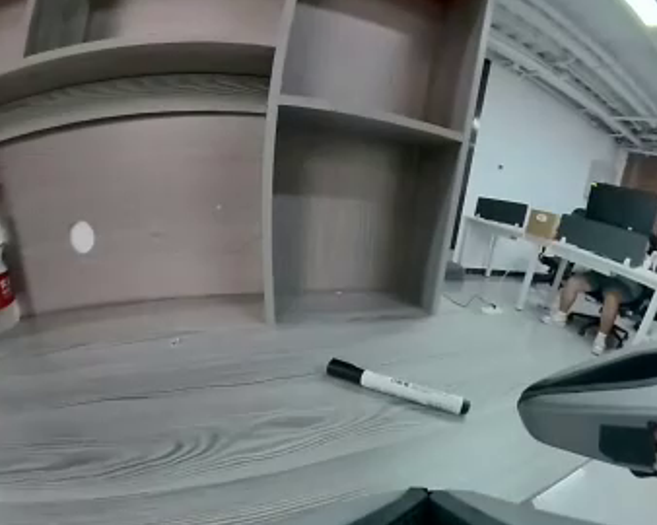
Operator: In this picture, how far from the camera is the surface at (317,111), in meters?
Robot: 0.365 meters.
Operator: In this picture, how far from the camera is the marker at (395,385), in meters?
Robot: 0.255 meters.
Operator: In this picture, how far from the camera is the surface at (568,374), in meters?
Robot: 0.121 meters.
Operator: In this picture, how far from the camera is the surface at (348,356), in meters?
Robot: 0.329 meters.
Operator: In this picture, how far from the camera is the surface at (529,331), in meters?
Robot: 1.878 meters.
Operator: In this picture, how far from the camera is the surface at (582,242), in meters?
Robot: 1.806 meters.
